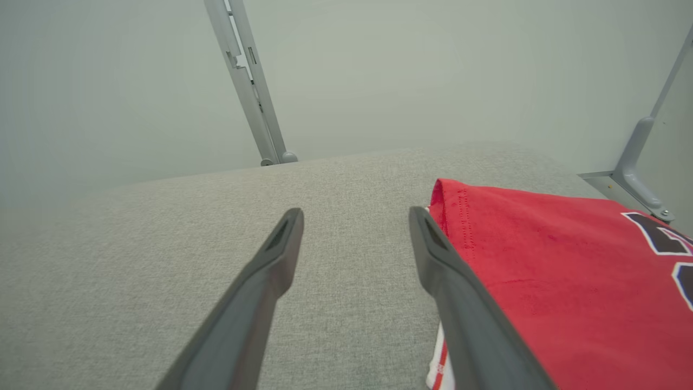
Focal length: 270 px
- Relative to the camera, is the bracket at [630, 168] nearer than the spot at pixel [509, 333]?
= no
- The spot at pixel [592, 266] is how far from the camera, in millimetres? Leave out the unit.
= 175
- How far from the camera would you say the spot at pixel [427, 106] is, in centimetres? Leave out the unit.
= 66.0
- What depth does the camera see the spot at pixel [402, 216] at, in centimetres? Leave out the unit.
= 27.2
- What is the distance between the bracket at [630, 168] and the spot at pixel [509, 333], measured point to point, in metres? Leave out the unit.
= 1.024
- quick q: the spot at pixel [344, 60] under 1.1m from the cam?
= yes
